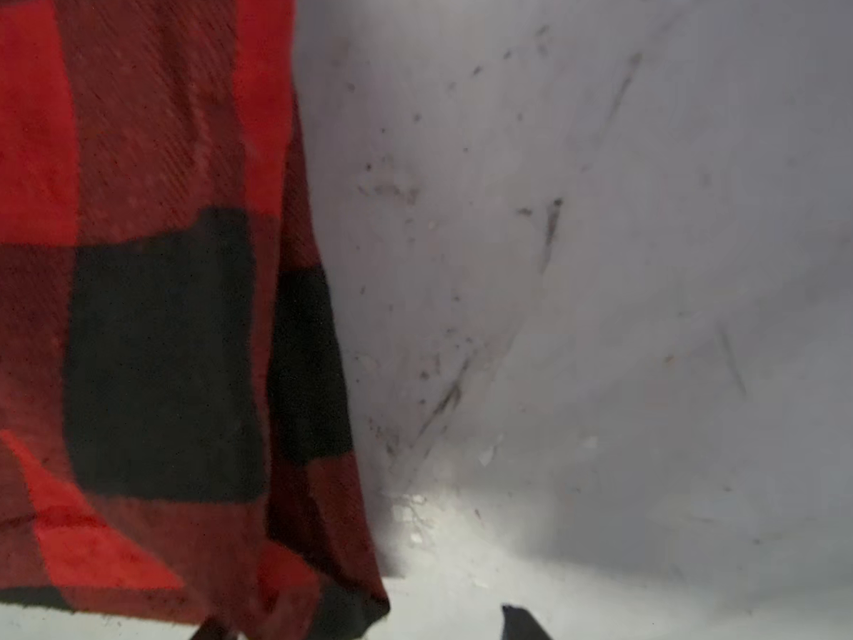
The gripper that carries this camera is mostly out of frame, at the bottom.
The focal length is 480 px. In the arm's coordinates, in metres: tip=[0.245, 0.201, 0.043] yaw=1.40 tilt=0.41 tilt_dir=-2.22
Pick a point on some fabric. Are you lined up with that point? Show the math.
Fabric: pixel (16, 369)
Spot straight below the gripper: (400, 544)
Offset right in the picture ≈ -0.060 m
Offset up in the picture ≈ 0.049 m
Picture right, in the arm's axes = (cos(yaw), sin(yaw)) = (cos(1.40), sin(1.40)) = (0.170, 0.985)
Picture up, in the arm's axes = (-sin(yaw), cos(yaw)) = (-0.985, 0.170)
Move = offset right · picture right + offset up · picture up = -0.060 · (0.170, 0.985) + 0.049 · (-0.985, 0.170) = (-0.058, -0.051) m
New position = tip + move = (0.245, 0.201) + (-0.058, -0.051) = (0.187, 0.150) m
Length of the move = √((-0.058)² + (-0.051)²) = 0.077 m
Lined up (within 0.02 m)? 0.077 ≥ 0.02, so no
